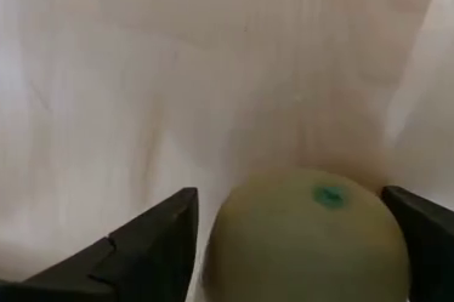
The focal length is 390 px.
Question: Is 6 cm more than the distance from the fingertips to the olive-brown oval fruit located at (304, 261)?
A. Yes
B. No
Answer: A

